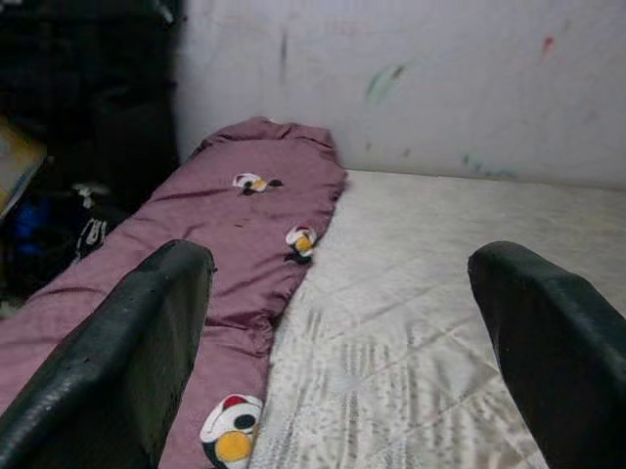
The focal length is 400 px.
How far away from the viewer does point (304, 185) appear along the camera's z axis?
42.54 inches

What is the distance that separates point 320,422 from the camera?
1.676 feet

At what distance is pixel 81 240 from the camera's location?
3.682 feet

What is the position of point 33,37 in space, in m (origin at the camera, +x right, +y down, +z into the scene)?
(-0.633, -0.439, 0.908)

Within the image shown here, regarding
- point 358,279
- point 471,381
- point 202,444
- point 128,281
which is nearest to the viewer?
point 128,281

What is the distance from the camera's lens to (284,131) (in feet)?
4.118

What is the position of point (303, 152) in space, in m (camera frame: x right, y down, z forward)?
(-0.026, -0.229, 1.174)

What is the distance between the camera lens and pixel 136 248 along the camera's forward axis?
2.772ft

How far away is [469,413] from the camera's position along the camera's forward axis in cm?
52.1

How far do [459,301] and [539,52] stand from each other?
78.6 centimetres

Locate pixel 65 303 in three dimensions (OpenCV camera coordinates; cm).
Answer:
(-43.3, 12.7, 69.7)

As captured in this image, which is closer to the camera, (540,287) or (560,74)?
(540,287)

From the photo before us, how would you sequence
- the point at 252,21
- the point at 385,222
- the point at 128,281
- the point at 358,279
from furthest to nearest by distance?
1. the point at 252,21
2. the point at 385,222
3. the point at 358,279
4. the point at 128,281

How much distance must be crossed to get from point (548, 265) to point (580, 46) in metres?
1.267

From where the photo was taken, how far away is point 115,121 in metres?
1.068

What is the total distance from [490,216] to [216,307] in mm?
726

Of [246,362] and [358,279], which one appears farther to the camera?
[358,279]

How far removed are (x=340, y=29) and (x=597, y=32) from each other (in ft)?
2.175

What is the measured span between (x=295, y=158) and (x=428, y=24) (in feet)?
1.700

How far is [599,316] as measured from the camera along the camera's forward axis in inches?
2.57

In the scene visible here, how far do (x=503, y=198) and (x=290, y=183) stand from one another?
594 mm

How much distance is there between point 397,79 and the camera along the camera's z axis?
1174 millimetres
